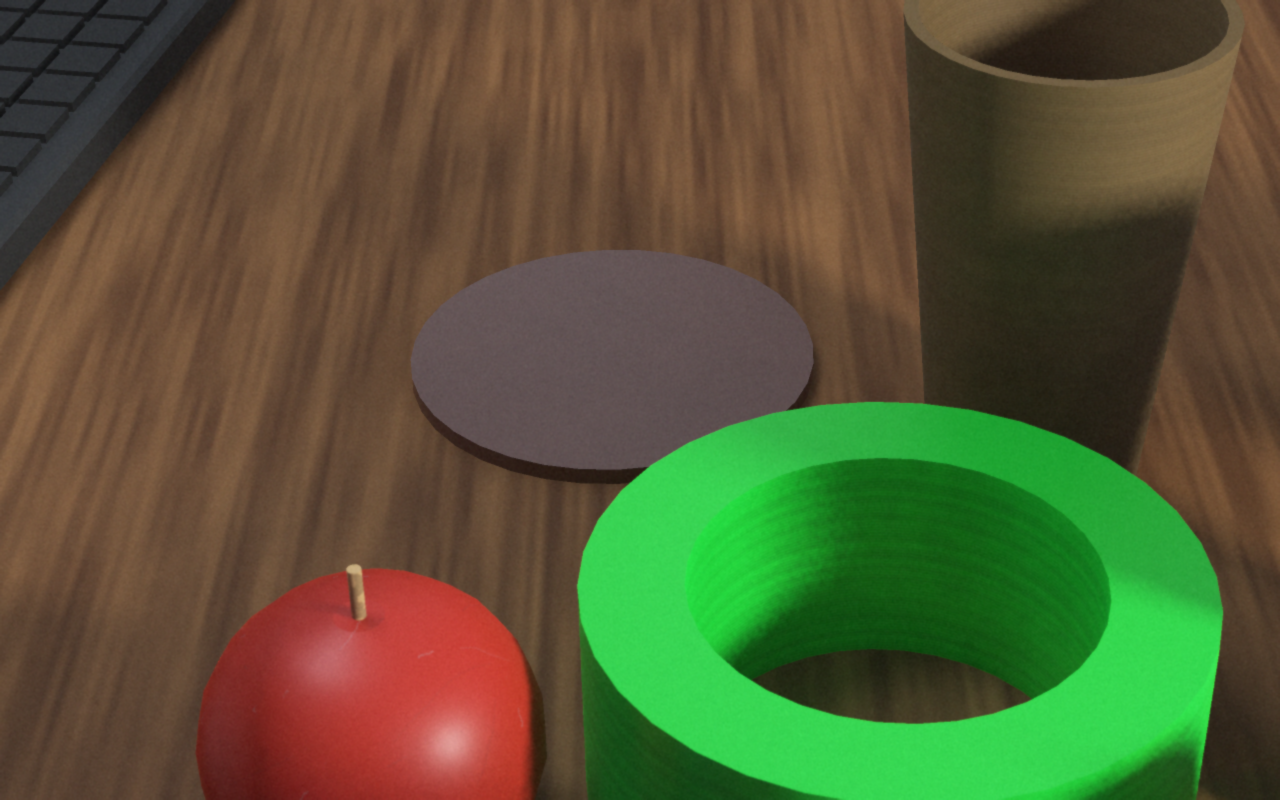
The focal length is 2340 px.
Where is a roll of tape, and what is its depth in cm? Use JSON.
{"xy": [894, 571], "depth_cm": 46.6}
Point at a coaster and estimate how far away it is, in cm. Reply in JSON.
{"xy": [606, 362], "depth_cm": 56.1}
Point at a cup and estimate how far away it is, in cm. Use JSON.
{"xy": [1060, 200], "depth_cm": 45.9}
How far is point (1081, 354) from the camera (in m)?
0.483
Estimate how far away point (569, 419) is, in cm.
54.1
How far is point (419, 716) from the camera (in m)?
0.389
